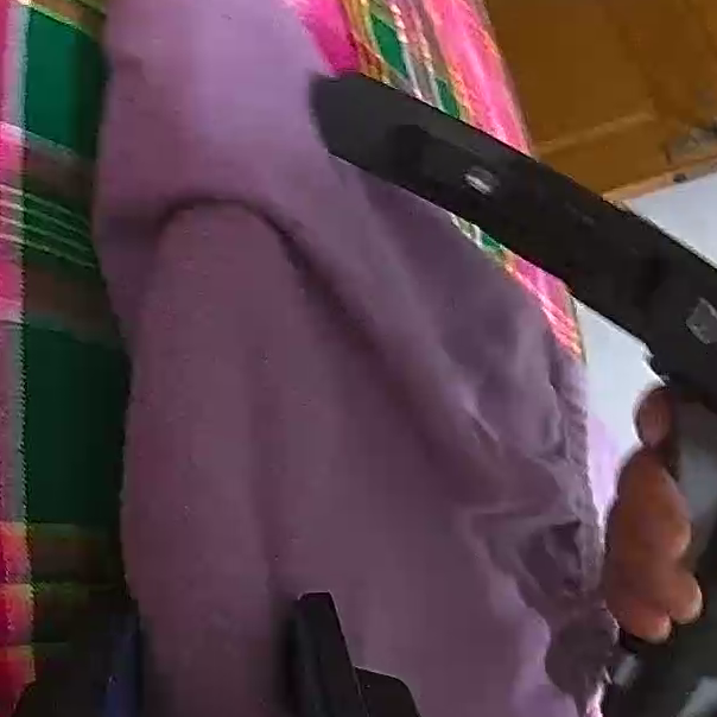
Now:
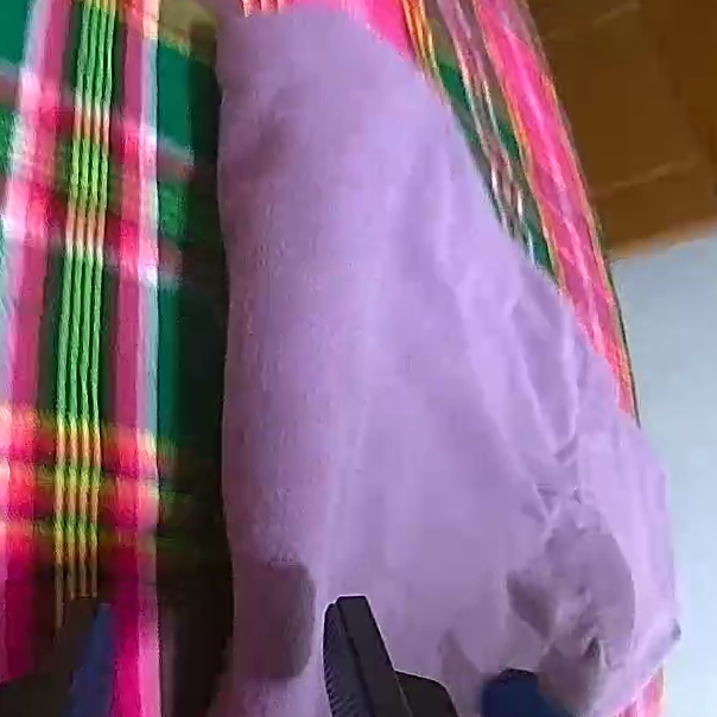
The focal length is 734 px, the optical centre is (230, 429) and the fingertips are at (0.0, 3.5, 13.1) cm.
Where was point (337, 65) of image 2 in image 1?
[250, 31]
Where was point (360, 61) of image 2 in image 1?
[278, 25]
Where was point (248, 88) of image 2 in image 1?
[139, 63]
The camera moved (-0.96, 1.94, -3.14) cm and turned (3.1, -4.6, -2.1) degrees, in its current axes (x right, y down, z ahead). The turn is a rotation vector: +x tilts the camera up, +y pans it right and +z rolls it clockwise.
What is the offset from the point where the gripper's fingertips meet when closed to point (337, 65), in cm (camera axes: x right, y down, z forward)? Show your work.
In image 1: (250, 31)
Lens distortion: too large to triangulate
Depth by eye ≈ 16.9 cm
Right of the camera ≈ 2.7 cm
Down from the camera ≈ -9.2 cm
From the fingertips = (right, down, depth) - fingertips = (2.7, -9.2, 16.9) - (0.0, 3.5, 13.1) = (2.7, -12.7, 3.8) cm
Would closing now pinch that exact spot? no
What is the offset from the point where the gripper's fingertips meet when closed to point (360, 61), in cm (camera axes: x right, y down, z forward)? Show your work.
In image 1: (278, 25)
Lens distortion: too large to triangulate
Depth by eye ≈ 17.3 cm
Right of the camera ≈ 3.4 cm
Down from the camera ≈ -9.6 cm
From the fingertips = (right, down, depth) - fingertips = (3.4, -9.6, 17.3) - (0.0, 3.5, 13.1) = (3.4, -13.1, 4.2) cm
Would closing now pinch that exact spot? no
